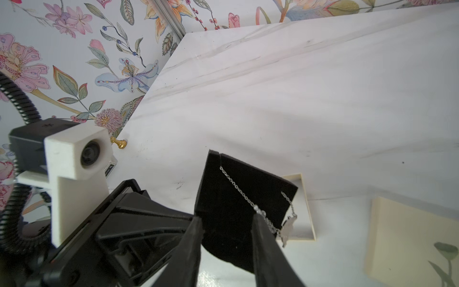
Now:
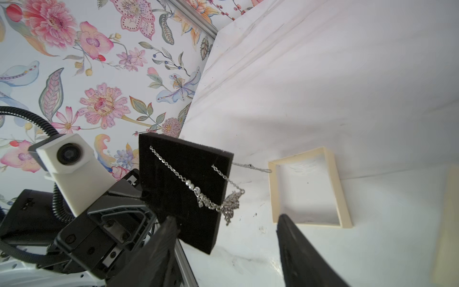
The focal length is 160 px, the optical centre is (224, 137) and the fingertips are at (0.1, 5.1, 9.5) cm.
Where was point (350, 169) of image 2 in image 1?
[314, 192]
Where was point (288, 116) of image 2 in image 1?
[262, 140]
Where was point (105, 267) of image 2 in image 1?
out of view
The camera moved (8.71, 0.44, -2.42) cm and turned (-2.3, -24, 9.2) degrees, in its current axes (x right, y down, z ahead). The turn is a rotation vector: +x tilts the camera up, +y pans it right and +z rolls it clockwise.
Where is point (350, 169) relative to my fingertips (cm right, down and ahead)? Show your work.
Same point in image 1: (314, 192)
Lens distortion: small
Without the rotation = (314, 192) rotated by (2.3, 24, -9.2) degrees = (449, 180)
Disparity in x = 449 - 350 = 99 px
Pixels from centre = 449 - 224 = 225 px
Depth = (focal length * move right - pixels from centre * move ahead) / disparity = (160 * 8.71 - 225 * (-2.42)) / 99 = (1393.6 - (-544.5)) / 99 = 1938.1 / 99 = 19.6 cm
Right of the camera ~ 15.5 cm
Down from the camera ~ 3.6 cm
From the fingertips = (right, down, depth) - fingertips = (15.5, 3.6, 19.6) - (0.1, 5.1, 9.5) = (15.4, -1.5, 10.1) cm
Between the fingers? no
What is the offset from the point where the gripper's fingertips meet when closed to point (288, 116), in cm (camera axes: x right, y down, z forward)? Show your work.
Same point in image 1: (262, 140)
Lens distortion: small
Without the rotation = (262, 140) rotated by (2.3, 24, -9.2) degrees = (345, 120)
Disparity in x = 345 - 288 = 57 px
Pixels from centre = 345 - 224 = 121 px
Depth = (focal length * move right - pixels from centre * move ahead) / disparity = (160 * 8.71 - 121 * (-2.42)) / 57 = (1393.6 - (-292.82)) / 57 = 1686.42 / 57 = 29.6 cm
Right of the camera ~ 11.8 cm
Down from the camera ~ -3.6 cm
From the fingertips = (right, down, depth) - fingertips = (11.8, -3.6, 29.6) - (0.1, 5.1, 9.5) = (11.7, -8.7, 20.1) cm
Between the fingers? no
